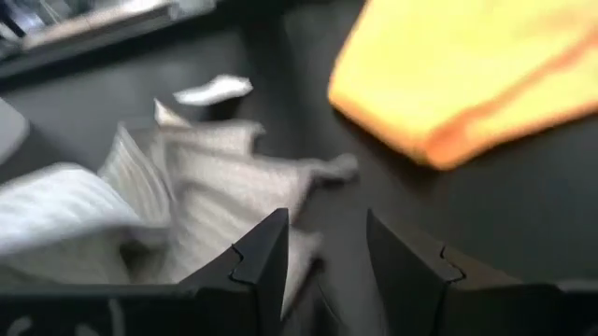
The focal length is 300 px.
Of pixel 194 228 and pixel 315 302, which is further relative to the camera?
pixel 194 228

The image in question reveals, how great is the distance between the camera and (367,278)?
126 millimetres

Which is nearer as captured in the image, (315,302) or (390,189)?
(315,302)

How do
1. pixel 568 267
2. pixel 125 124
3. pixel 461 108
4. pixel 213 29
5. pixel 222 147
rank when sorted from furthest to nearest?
pixel 213 29 > pixel 125 124 > pixel 222 147 > pixel 461 108 > pixel 568 267

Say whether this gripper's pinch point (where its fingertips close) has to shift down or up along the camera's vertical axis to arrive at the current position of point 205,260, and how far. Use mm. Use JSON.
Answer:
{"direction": "down", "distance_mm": 26}

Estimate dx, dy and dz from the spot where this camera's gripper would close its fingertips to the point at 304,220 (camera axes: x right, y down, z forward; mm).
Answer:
(-9, 6, 41)

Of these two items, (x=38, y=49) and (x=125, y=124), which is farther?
(x=38, y=49)

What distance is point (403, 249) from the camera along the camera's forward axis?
7.6 cm

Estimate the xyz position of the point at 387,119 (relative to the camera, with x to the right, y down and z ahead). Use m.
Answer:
(0.044, -0.026, 0.155)

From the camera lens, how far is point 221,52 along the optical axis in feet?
0.949

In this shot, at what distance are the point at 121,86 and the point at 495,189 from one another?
0.326 m

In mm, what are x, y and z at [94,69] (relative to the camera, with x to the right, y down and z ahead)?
(-236, -116, 342)

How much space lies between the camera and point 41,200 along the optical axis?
0.432 feet

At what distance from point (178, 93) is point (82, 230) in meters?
0.161

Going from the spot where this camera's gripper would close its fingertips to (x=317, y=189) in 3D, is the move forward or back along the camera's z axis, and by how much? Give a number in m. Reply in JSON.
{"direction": "forward", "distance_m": 0.051}

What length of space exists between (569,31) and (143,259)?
26.4cm

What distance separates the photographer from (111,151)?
230 mm

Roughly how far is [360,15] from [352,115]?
14.0 centimetres

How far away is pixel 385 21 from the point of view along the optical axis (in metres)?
0.212

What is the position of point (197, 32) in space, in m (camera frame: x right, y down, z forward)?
(-0.115, -0.153, 0.332)

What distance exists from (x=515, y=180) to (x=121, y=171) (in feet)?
0.695

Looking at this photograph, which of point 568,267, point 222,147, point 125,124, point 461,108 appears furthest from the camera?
point 125,124

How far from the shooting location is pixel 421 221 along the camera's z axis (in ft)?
0.442

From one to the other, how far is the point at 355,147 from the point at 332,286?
7.9 centimetres

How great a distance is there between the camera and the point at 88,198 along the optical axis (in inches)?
5.40

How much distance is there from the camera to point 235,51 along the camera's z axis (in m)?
0.282

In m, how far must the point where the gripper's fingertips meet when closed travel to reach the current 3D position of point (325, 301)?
0.038
